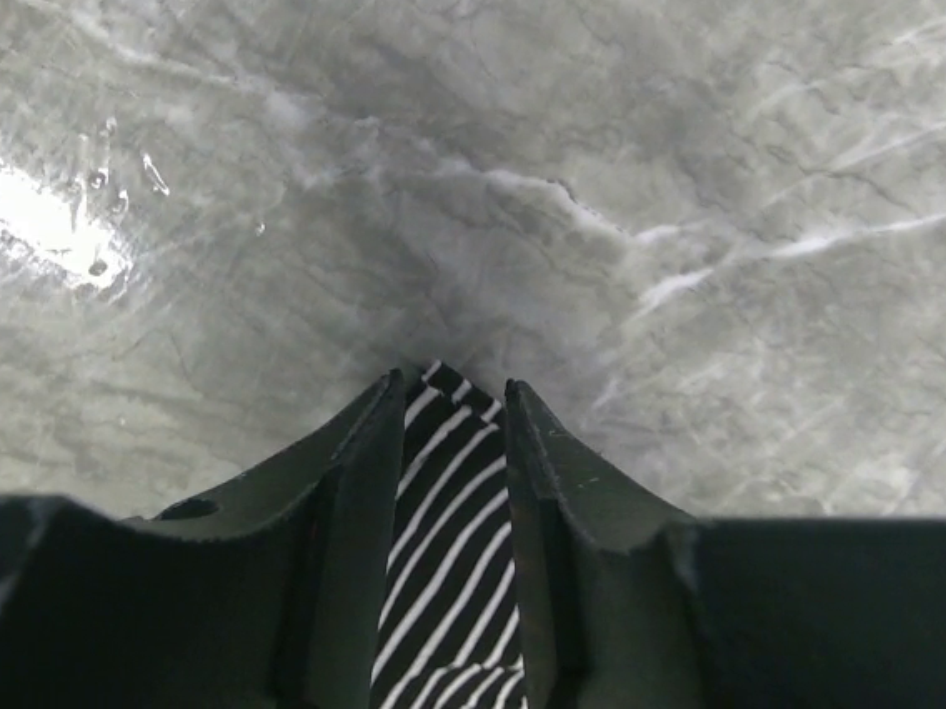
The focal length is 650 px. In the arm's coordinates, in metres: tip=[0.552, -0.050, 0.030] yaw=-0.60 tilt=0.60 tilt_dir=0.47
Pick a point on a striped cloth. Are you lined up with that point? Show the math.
Striped cloth: pixel (450, 651)
Going straight down, the gripper lands at: (441, 372)
Error right in the image ≈ 0.002 m
Error up in the image ≈ -0.093 m
Image right, in the arm's axes = (cos(yaw), sin(yaw)) = (cos(-0.60), sin(-0.60)) = (0.825, -0.565)
Image up, in the arm's axes = (-sin(yaw), cos(yaw)) = (0.565, 0.825)
Move = error right × image right + error up × image up = 0.002 × (0.825, -0.565) + (-0.093) × (0.565, 0.825) = (-0.051, -0.078) m
New position = tip + move = (0.552, -0.050) + (-0.051, -0.078) = (0.501, -0.128) m
Distance to move = √((-0.051)² + (-0.078)²) = 0.093 m
Lined up (within 0.02 m)? 0.093 ≥ 0.02, so no
